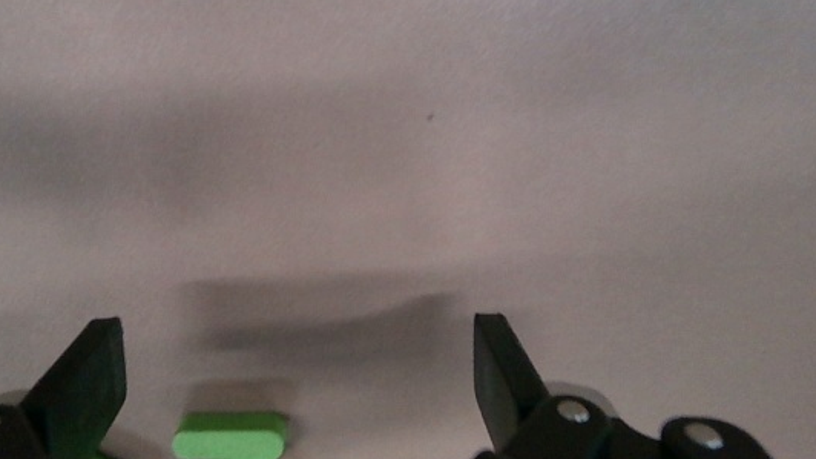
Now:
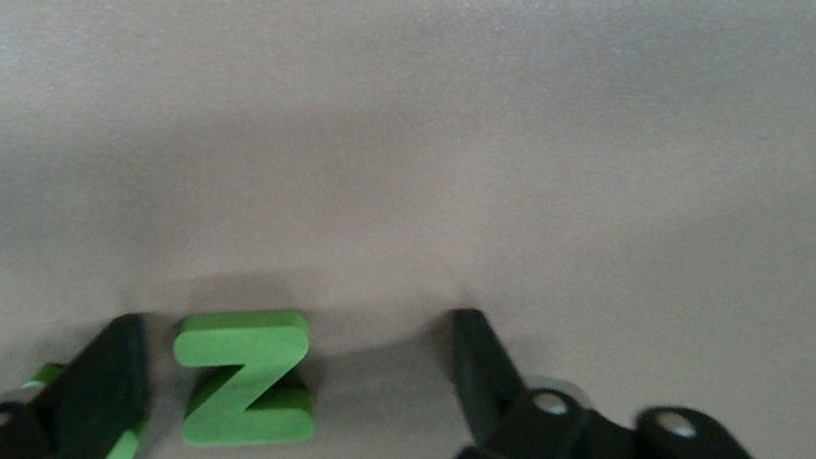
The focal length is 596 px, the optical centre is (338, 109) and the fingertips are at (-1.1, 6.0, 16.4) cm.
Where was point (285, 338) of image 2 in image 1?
[264, 441]
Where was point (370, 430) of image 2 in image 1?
out of view
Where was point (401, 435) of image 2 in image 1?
out of view
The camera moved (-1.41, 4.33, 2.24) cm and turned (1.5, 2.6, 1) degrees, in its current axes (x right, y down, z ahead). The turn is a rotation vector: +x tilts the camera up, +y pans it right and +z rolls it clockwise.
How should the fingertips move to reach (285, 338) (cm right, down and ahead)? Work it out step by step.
In image 1: (264, 441)
Lens distortion: small
Corrected for the turn = (264, 441) rotated by (-1.5, -2.6, -1) degrees = (241, 466)
Parallax in y = 466 − 338 = 128 px
Pixels from centre = 466 − 109 = 357 px
Depth = (focal length × move down − pixels from centre × move ahead) / parallax = (596 × 4.33 − 357 × 2.24) / 128 = (2580.68 − 799.68) / 128 = 1781 / 128 = 13.9 cm
Right of the camera = (x − centre x) × depth / focal length = (285 − 338) × 13.9 / 596 = -1.2 cm
Down from the camera = (y − centre y) × depth / focal length = (338 − 109) × 13.9 / 596 = 5.3 cm
Offset = (right, down, depth) − fingertips = (-1.2, 5.3, 13.9) − (-1.1, 6.0, 16.4) = (-0.1, -0.7, -2.5) cm
Would closing now pinch that exact spot? yes
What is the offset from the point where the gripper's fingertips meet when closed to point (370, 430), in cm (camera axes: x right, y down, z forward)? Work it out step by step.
In image 1: out of view, so can't triangulate
Estimated depth ≈ 14.9 cm
Right of the camera = (x − centre x) × depth / focal length = (370 − 338) × 14.9 / 596 = 0.8 cm
Down from the camera = (y − centre y) × depth / focal length = (430 − 109) × 14.9 / 596 = 8.0 cm
Offset = (right, down, depth) − fingertips = (0.8, 8.0, 14.9) − (-1.1, 6.0, 16.4) = (1.9, 2.0, -1.5) cm
Would closing now pinch that exact spot? no
